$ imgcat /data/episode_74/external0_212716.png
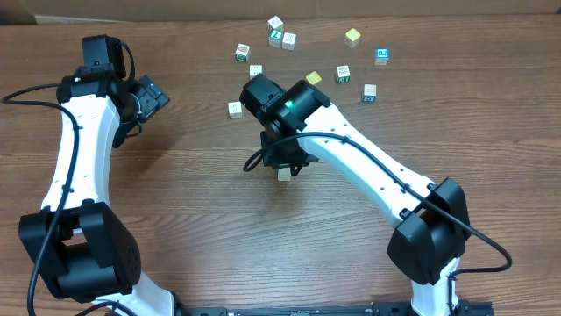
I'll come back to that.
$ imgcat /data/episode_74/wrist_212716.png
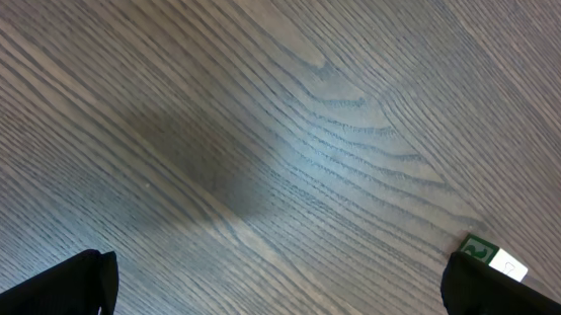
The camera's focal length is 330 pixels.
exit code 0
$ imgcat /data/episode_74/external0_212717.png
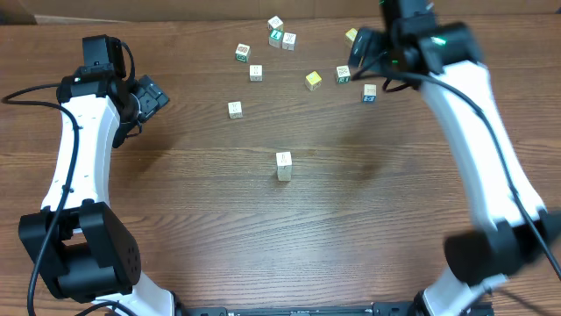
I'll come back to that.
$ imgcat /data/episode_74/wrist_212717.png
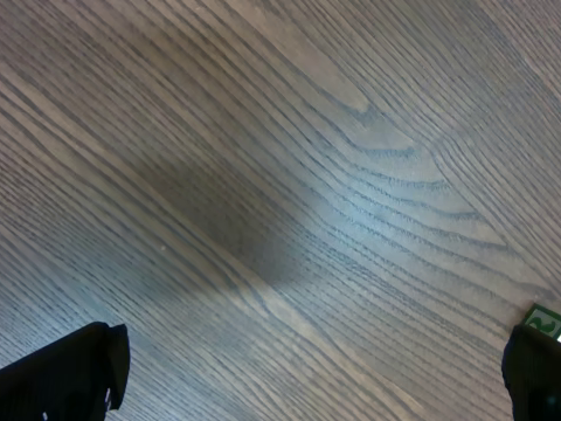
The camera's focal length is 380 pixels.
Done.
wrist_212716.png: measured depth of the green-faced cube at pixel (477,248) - 10.1 in
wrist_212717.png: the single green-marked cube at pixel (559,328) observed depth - 9.0 in
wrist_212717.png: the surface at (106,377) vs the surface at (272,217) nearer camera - The surface at (106,377)
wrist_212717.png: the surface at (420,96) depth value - 9.1 in
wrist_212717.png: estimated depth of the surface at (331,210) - 9.2 in
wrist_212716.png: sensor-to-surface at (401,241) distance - 10.3 in
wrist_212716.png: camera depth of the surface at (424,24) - 9.5 in
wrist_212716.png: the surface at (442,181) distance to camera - 10.3 in
